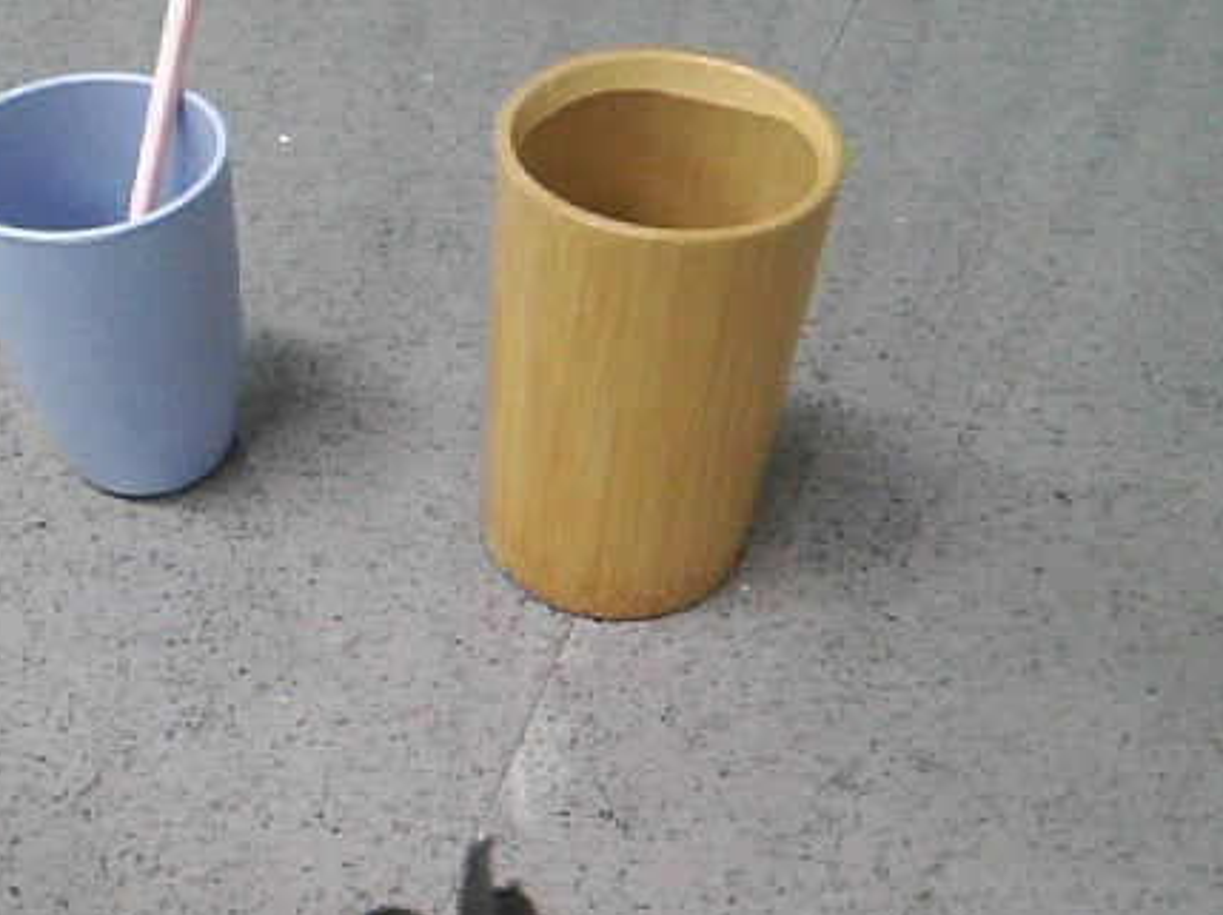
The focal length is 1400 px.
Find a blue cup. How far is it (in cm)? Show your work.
Pixel: (112, 314)
Endpoints: (72, 75), (110, 492)
Span in the image = √((110 - 72)² + (492 - 75)²) = 419 px
True span ≈ 12.0 cm
Depth = focal length · true span / span in the image = 1400 · 12.0 / 419 = 40.1 cm
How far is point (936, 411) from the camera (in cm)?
46.3
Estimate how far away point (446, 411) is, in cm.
46.6
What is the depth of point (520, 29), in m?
0.63
